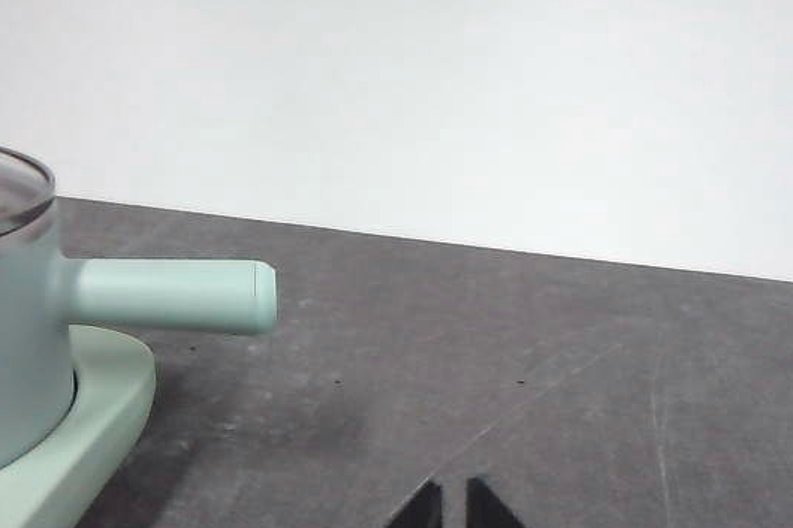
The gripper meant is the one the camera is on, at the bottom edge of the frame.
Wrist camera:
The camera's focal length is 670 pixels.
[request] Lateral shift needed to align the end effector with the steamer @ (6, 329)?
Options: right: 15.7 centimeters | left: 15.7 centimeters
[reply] left: 15.7 centimeters
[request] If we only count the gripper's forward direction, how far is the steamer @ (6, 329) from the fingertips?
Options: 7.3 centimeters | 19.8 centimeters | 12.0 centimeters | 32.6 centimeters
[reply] 12.0 centimeters
